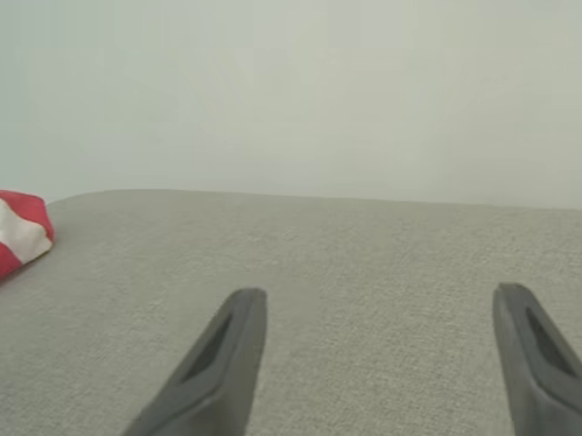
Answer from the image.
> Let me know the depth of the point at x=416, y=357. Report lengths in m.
0.259
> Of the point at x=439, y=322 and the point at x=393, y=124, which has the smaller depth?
point at x=439, y=322
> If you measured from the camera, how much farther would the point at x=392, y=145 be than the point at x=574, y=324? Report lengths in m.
0.374
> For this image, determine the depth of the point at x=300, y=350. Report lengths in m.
0.286
